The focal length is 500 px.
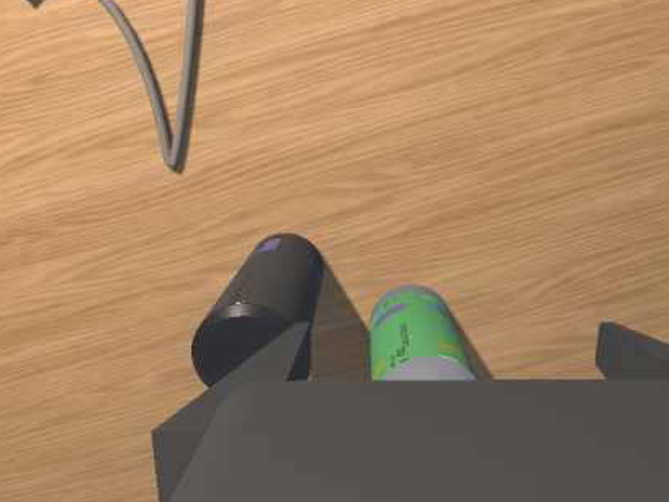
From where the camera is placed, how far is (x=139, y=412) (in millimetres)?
411

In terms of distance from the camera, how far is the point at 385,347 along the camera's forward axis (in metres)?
0.297

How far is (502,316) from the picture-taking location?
0.370 metres

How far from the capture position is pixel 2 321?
0.393 metres

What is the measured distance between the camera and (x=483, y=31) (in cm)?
31.4

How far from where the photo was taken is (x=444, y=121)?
33.2cm

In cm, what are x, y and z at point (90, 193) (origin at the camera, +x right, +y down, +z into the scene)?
(-16.3, -3.8, 36.1)

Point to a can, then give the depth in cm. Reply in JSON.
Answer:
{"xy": [259, 304], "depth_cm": 23.7}

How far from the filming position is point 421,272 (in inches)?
14.32

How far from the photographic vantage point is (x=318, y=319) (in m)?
0.379

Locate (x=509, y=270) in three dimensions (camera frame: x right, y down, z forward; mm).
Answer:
(130, 15, 359)
